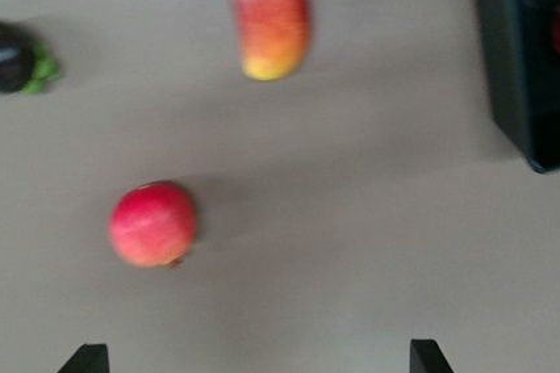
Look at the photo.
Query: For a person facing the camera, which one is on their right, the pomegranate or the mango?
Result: The pomegranate.
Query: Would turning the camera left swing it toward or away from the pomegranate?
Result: Toward.
